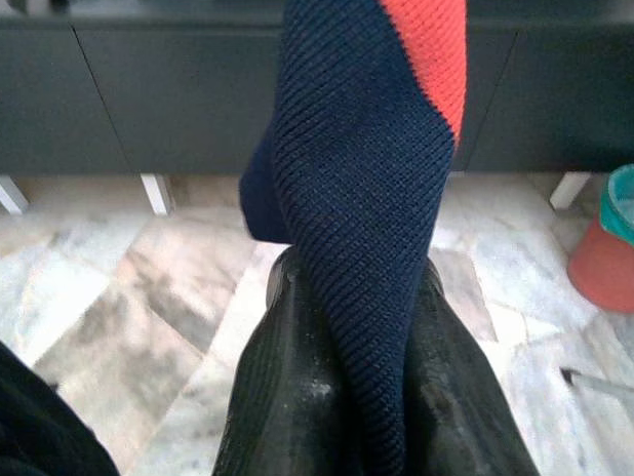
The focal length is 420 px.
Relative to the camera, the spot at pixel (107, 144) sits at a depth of 833 mm.
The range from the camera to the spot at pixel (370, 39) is 58 mm.
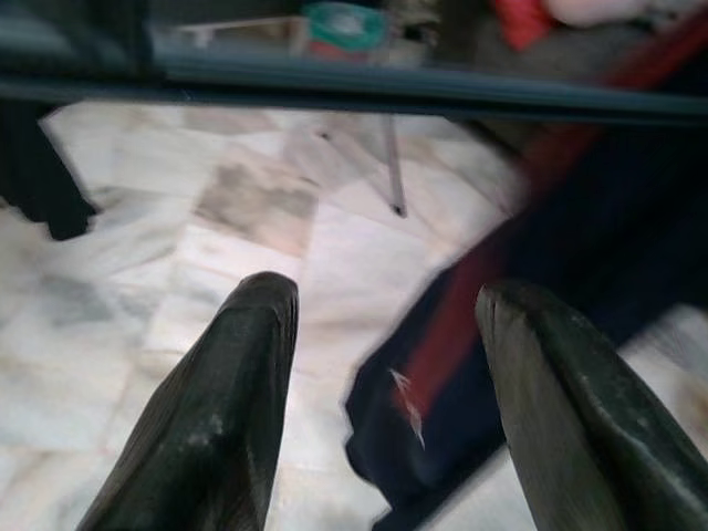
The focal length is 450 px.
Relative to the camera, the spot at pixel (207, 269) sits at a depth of 1021 mm.
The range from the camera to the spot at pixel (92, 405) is 806 mm.
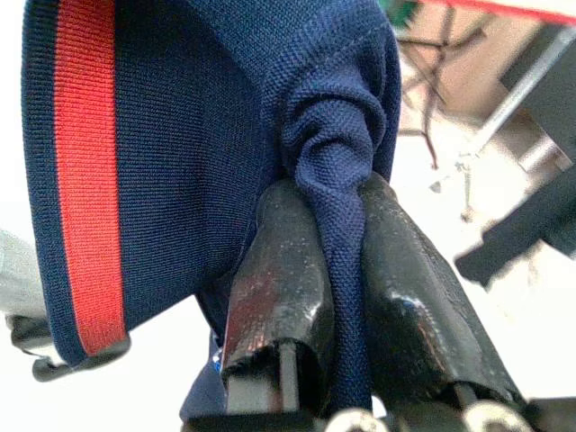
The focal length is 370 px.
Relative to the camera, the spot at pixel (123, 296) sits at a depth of 109 mm.
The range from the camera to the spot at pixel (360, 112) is 72 mm.
